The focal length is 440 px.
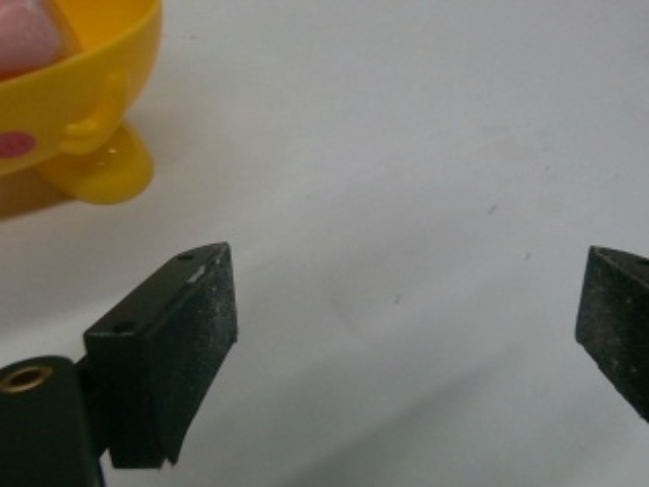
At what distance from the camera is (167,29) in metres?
0.209

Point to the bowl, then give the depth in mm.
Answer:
(43, 102), 110 mm

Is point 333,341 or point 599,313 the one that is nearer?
point 599,313

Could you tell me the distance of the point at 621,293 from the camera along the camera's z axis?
0.077 m

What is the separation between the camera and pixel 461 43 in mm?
217

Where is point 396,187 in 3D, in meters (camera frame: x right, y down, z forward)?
(0.028, -0.021, 0.166)

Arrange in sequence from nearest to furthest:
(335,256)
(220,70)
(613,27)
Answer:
(335,256) → (220,70) → (613,27)

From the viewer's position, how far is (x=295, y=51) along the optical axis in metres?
0.205

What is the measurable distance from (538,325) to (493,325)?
1.5 centimetres

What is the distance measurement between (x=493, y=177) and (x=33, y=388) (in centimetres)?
15.9

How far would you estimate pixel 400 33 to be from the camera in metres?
0.218

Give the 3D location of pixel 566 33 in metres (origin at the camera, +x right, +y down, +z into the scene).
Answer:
(0.133, -0.115, 0.229)

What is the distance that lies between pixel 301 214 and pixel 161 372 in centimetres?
9.4

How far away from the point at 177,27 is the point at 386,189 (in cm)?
13.0

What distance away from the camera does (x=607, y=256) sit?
0.268 feet

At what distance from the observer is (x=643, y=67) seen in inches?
8.61

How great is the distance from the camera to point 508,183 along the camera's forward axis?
170 mm

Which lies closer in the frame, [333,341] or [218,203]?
[333,341]
